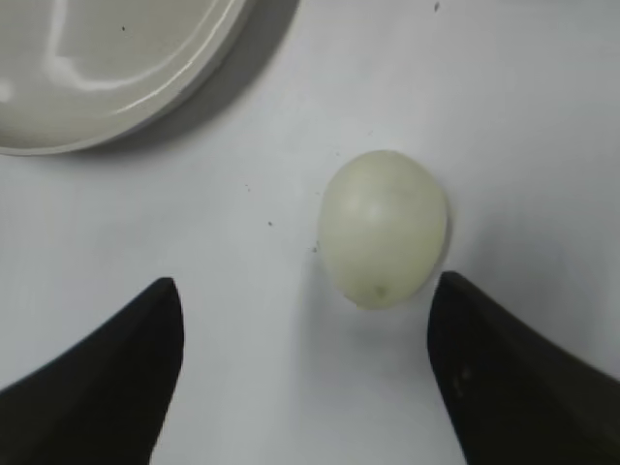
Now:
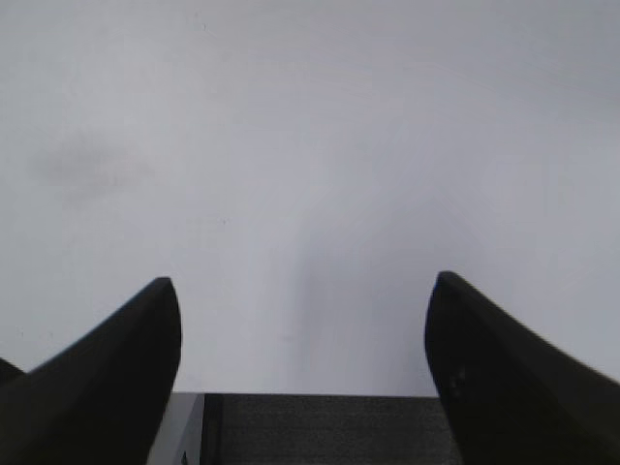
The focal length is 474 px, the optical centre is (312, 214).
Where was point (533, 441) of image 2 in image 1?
on the gripper
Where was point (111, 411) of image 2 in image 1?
on the gripper
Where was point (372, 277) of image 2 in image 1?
out of view
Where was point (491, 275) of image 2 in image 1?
out of view
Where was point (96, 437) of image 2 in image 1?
on the gripper
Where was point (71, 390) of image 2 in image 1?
on the gripper
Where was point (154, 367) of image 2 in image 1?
on the gripper
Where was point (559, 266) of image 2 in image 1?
out of view
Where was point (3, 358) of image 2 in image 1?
out of view
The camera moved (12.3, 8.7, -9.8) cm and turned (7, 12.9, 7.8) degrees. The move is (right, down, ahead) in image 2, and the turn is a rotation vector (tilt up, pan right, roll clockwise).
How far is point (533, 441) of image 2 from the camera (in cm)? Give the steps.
Match in image 1: it moves with the camera, so can't triangulate
Depth ≈ 7.4 cm
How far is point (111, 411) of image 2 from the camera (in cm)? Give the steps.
Match in image 1: it moves with the camera, so can't triangulate
Depth ≈ 8.0 cm
